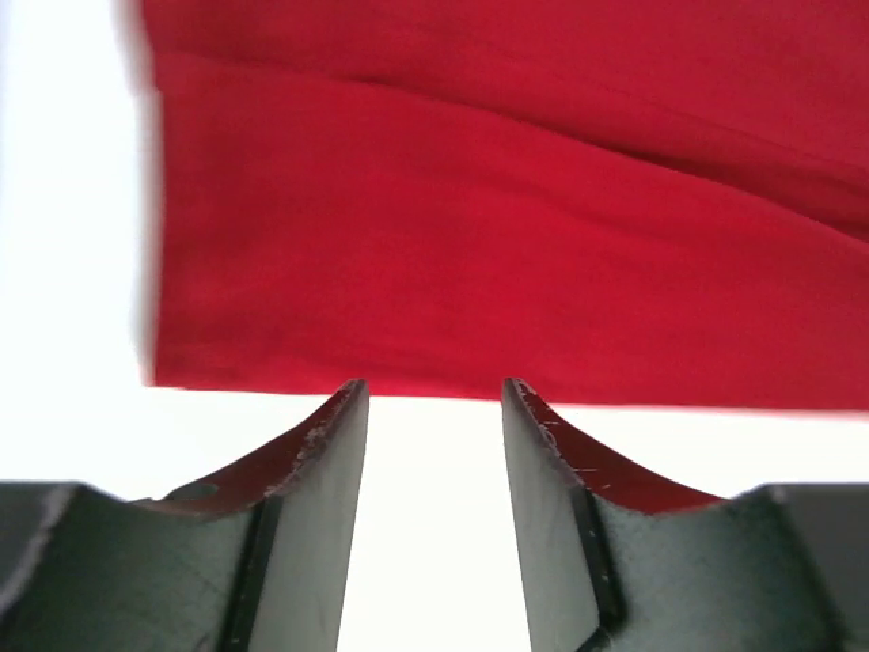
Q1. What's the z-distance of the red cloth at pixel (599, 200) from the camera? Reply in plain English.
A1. I'd estimate 24.9 centimeters.

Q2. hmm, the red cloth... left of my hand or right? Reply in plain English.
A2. My answer: right.

